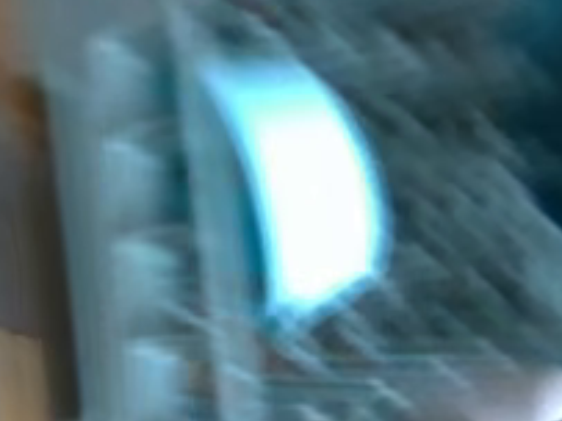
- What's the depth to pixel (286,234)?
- The estimated depth of pixel (286,234) from the camera is 13.4 inches.
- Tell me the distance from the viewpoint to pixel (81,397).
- From the look of it, pixel (81,397) is 15.0 inches from the camera.
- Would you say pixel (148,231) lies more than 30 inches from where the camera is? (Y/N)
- N.
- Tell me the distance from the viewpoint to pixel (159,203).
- The depth of pixel (159,203) is 14.3 inches.
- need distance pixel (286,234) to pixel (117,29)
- The segment joining pixel (286,234) and pixel (117,29) has a length of 4.6 inches.
